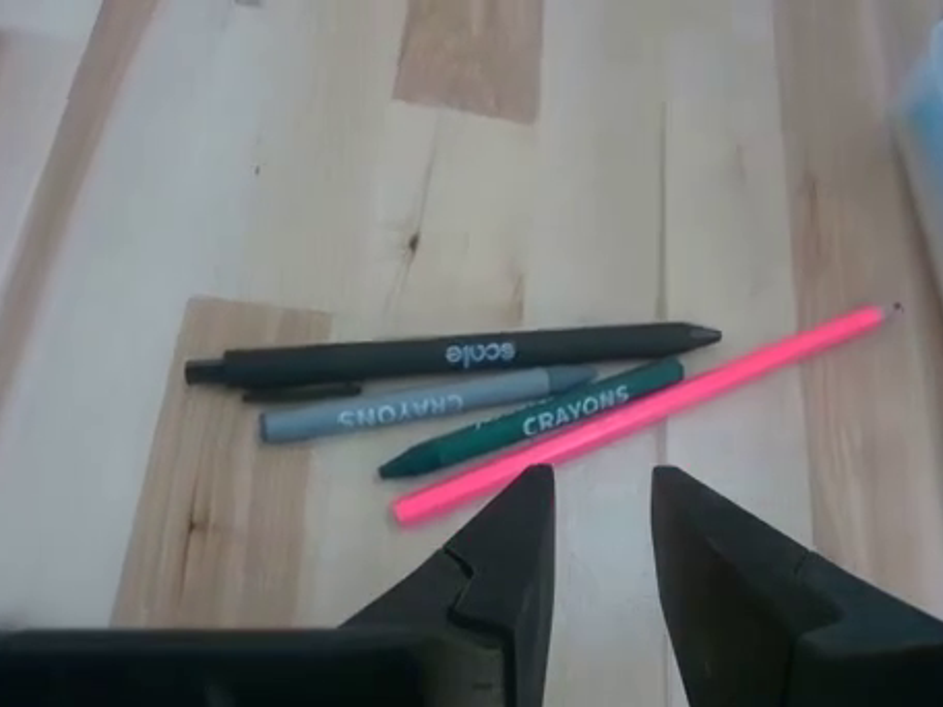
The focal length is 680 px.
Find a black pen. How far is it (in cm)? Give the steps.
Position in the image: (323, 362)
Endpoints: (185, 374), (721, 338)
Size in pixels = sqrt((721 - 185)**2 + (374 - 338)**2) = 537 px
Actual size ~ 14.7 cm
Depth = focal length * actual size / size in pixels = 680 * 14.7 / 537 = 18.6 cm
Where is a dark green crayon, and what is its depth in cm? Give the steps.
Position in the image: (476, 441)
Endpoints: (382, 473), (680, 369)
Size in pixels = sqrt((680 - 382)**2 + (473 - 369)**2) = 316 px
Actual size ~ 8.8 cm
Depth = focal length * actual size / size in pixels = 680 * 8.8 / 316 = 18.9 cm
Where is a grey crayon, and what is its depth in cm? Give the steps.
Position in the image: (338, 416)
Endpoints: (262, 430), (594, 372)
Size in pixels = sqrt((594 - 262)**2 + (430 - 372)**2) = 337 px
Actual size ~ 8.8 cm
Depth = focal length * actual size / size in pixels = 680 * 8.8 / 337 = 17.8 cm
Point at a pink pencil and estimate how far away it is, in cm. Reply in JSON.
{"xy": [447, 495], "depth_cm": 17.1}
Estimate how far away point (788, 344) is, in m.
0.205
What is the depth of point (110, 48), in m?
0.196
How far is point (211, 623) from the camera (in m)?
0.156
